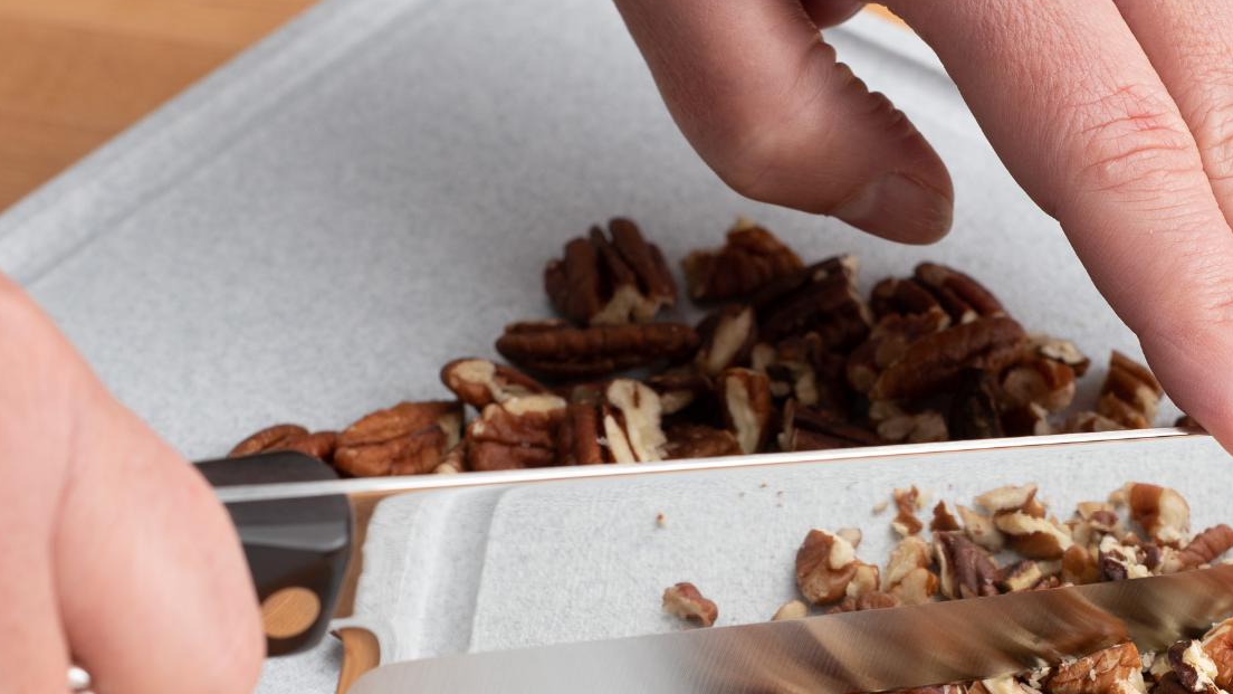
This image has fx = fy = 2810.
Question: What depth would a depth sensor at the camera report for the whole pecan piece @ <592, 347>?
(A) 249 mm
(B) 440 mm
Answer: B

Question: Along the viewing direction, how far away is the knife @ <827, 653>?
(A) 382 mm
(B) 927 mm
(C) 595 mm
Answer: A

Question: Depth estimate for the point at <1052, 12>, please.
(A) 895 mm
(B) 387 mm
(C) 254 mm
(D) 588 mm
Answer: B

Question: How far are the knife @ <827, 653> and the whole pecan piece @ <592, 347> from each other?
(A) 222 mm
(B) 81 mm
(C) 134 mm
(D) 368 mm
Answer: B

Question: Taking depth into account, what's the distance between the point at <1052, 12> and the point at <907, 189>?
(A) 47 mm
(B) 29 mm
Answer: A

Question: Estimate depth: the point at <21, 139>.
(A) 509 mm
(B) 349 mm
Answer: A

